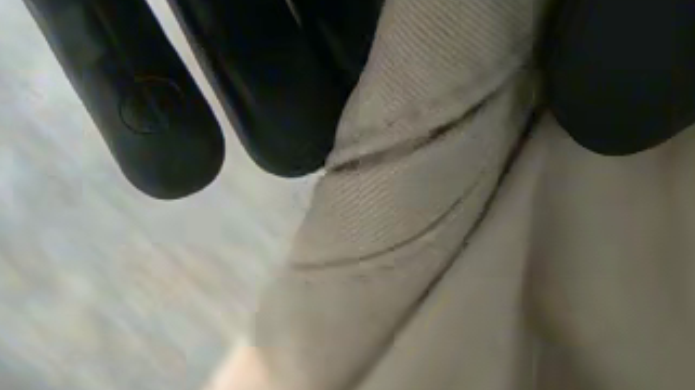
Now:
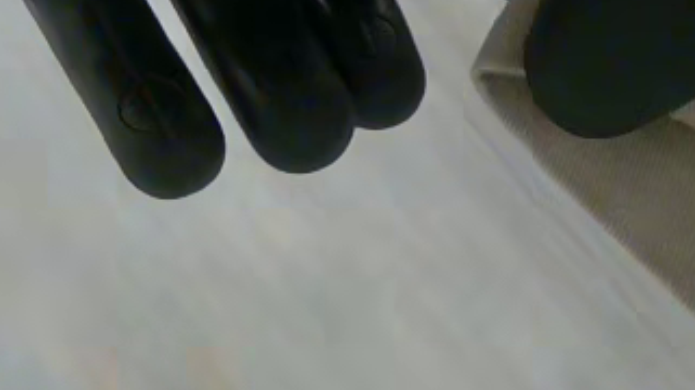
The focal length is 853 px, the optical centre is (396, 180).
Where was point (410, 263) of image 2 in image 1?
out of view
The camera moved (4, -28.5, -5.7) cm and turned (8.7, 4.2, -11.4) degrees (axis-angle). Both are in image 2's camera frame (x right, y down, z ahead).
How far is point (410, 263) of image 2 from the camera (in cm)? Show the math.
In image 1: out of view, so can't triangulate
Depth: about 55.3 cm
